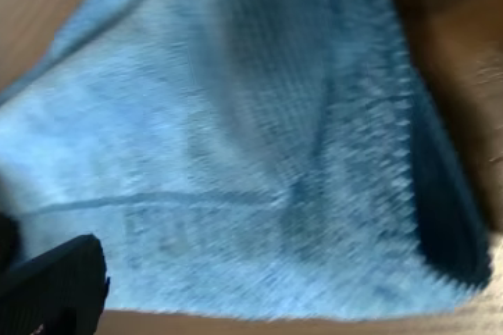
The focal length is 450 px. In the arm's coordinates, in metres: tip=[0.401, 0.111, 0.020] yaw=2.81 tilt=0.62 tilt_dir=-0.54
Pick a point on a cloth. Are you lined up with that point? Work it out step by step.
Cloth: pixel (214, 134)
Where the gripper would land if lowered straight down: (330, 263)
Offset right in the picture ~ -0.044 m
Offset up in the picture ~ 0.019 m
Picture right, in the arm's axes = (cos(yaw), sin(yaw)) = (cos(2.81), sin(2.81)) = (-0.946, 0.326)
Picture up, in the arm's axes = (-sin(yaw), cos(yaw)) = (-0.326, -0.946)
Move = offset right * picture right + offset up * picture up = -0.044 * (-0.946, 0.326) + 0.019 * (-0.326, -0.946) = (0.035, -0.032) m
New position = tip + move = (0.401, 0.111) + (0.035, -0.032) = (0.436, 0.079) m
Distance to move = sqrt(0.035**2 + (-0.032)**2) = 0.047 m
Lined up (within 0.02 m)? 0.047 >= 0.02, so no
